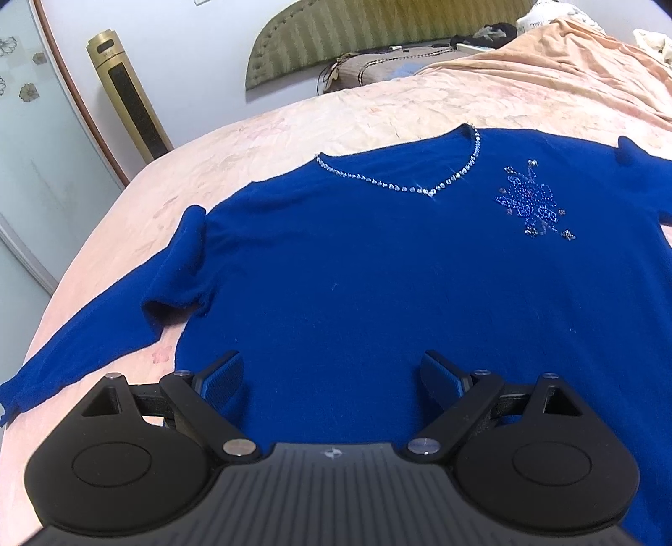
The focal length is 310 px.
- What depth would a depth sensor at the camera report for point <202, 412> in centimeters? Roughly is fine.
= 7
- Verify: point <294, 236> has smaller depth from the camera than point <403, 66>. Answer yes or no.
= yes
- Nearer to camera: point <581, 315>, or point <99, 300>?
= point <581, 315>
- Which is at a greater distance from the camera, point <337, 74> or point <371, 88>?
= point <337, 74>
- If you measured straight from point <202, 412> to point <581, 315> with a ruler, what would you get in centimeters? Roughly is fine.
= 20
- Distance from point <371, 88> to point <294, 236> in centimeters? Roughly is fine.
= 46
